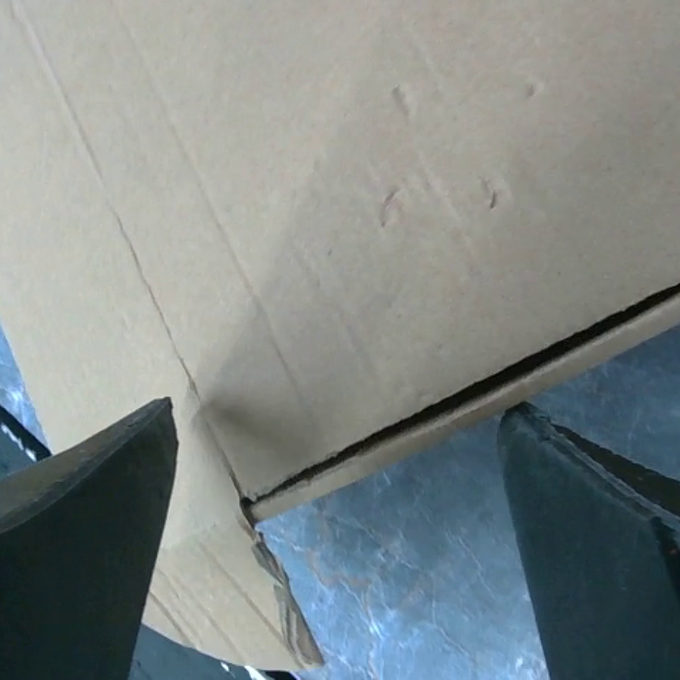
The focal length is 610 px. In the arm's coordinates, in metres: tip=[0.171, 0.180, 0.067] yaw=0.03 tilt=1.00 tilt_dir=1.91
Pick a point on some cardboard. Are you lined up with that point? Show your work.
Cardboard: at (330, 213)
Where the gripper would land, going straight down: (336, 410)
Offset right in the image ≈ 0.002 m
Offset up in the image ≈ 0.047 m
Image right, in the arm's axes = (cos(yaw), sin(yaw)) = (cos(0.03), sin(0.03)) = (1.000, 0.030)
Image up, in the arm's axes = (-sin(yaw), cos(yaw)) = (-0.030, 1.000)
Move = offset right × image right + offset up × image up = 0.002 × (1.000, 0.030) + 0.047 × (-0.030, 1.000) = (0.001, 0.047) m
Goal = tip + move = (0.171, 0.180) + (0.001, 0.047) = (0.172, 0.227) m
Length of the move = √(0.001² + 0.047²) = 0.047 m
Lined up (within 0.02 m)? 0.047 ≥ 0.02, so no
